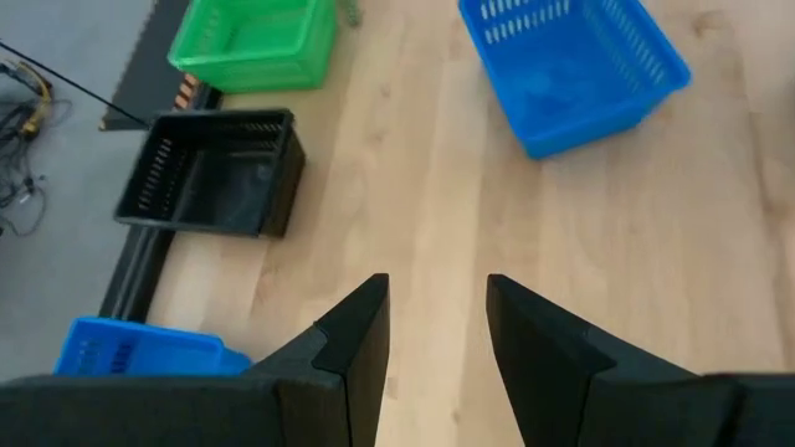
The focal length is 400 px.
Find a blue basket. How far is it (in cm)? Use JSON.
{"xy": [584, 62], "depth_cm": 33.8}
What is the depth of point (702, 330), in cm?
25.0
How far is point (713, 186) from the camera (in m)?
0.277
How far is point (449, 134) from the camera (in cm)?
35.3
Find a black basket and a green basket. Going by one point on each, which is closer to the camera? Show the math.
Black basket: pixel (216, 173), depth: about 40.5 cm
Green basket: pixel (252, 39), depth: about 45.9 cm
Comparison: 40.5 < 45.9
Closer: black basket
